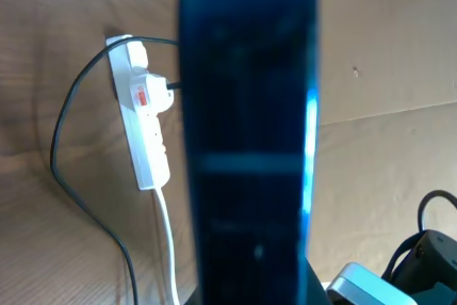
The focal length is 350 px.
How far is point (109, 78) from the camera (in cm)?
43.3
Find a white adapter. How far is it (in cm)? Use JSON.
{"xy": [146, 97], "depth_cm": 42.8}
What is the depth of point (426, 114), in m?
0.811
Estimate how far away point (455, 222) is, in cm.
82.1
